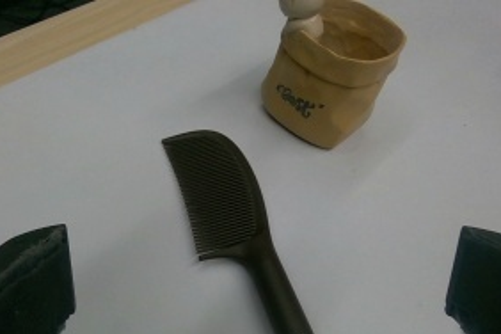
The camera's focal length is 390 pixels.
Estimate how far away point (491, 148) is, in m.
0.309
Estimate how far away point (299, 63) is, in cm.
25.1
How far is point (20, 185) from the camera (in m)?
0.254
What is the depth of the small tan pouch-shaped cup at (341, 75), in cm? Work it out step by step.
Actual span ≈ 7.2 cm
Edges: (278, 49), (378, 91)
Span in the image = sqrt((378 - 278)^2 + (91 - 49)^2) = 108 px
Distance = focal length * actual span / span in the image = 390 * 7.2 / 108 = 26.0 cm
